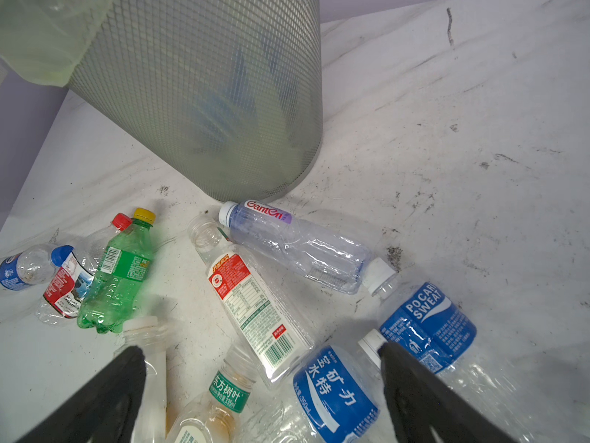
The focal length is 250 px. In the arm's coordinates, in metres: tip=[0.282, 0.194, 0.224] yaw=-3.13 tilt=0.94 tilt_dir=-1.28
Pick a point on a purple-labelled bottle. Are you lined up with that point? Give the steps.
Purple-labelled bottle: at (291, 246)
Spot straight below the gripper: (322, 341)
Offset right in the image ≈ -0.017 m
Offset up in the image ≈ 0.087 m
Image right, in the arm's axes = (cos(yaw), sin(yaw)) = (cos(-3.13), sin(-3.13)) = (-1.000, -0.012)
Image up, in the arm's axes = (-sin(yaw), cos(yaw)) = (0.012, -1.000)
Move = offset right · image right + offset up · image up = -0.017 · (-1.000, -0.012) + 0.087 · (0.012, -1.000) = (0.018, -0.087) m
Target = tip + move = (0.282, 0.194) + (0.018, -0.087) = (0.300, 0.107) m
Length of the move = √(0.018² + (-0.087)²) = 0.089 m
Lined up (within 0.02 m)? 0.089 ≥ 0.02, so no
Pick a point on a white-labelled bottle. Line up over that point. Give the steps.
White-labelled bottle: at (254, 307)
Spot straight below the gripper: (322, 341)
Offset right in the image ≈ -0.054 m
Offset up in the image ≈ 0.029 m
Image right, in the arm's axes = (cos(yaw), sin(yaw)) = (cos(-3.13), sin(-3.13)) = (-1.000, -0.012)
Image up, in the arm's axes = (-sin(yaw), cos(yaw)) = (0.012, -1.000)
Move = offset right · image right + offset up · image up = -0.054 · (-1.000, -0.012) + 0.029 · (0.012, -1.000) = (0.054, -0.028) m
Target = tip + move = (0.282, 0.194) + (0.054, -0.028) = (0.336, 0.166) m
Length of the move = √(0.054² + (-0.028)²) = 0.061 m
Lined up before moving (within 0.02 m)? 0.061 ≥ 0.02, so no
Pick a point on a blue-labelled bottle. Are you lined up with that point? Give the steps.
Blue-labelled bottle: at (334, 392)
Spot straight below the gripper: (322, 341)
Offset right in the image ≈ 0.013 m
Offset up in the image ≈ -0.034 m
Image right, in the arm's axes = (cos(yaw), sin(yaw)) = (cos(-3.13), sin(-3.13)) = (-1.000, -0.012)
Image up, in the arm's axes = (-sin(yaw), cos(yaw)) = (0.012, -1.000)
Move = offset right · image right + offset up · image up = 0.013 · (-1.000, -0.012) + (-0.034) · (0.012, -1.000) = (-0.013, 0.034) m
Target = tip + move = (0.282, 0.194) + (-0.013, 0.034) = (0.269, 0.228) m
Length of the move = √((-0.013)² + 0.034²) = 0.036 m
Lined up (within 0.02 m)? 0.036 ≥ 0.02, so no
